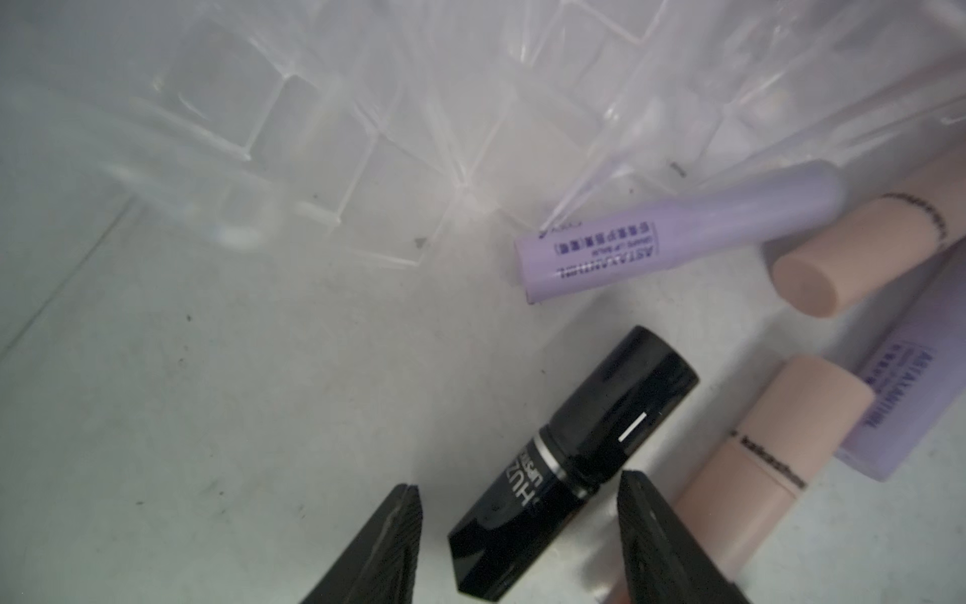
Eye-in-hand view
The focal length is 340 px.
Prompt: If the peach-pink slim tube at (732, 504) tows the pale lilac plastic tube at (581, 256) behind it, which way is the pair heading in the image, left or right?
Response: right

Prompt: To narrow the gap between the pale lilac plastic tube at (581, 256) and the peach-pink slim tube at (732, 504) by nudging only the peach-pink slim tube at (732, 504), which side of the peach-pink slim tube at (732, 504) do you touch, right or left, in the camera's view?
Response: right

Prompt: Scanning this image right to left, as in Arabic, would you reach the black lipstick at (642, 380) after or before the centre?
Response: before

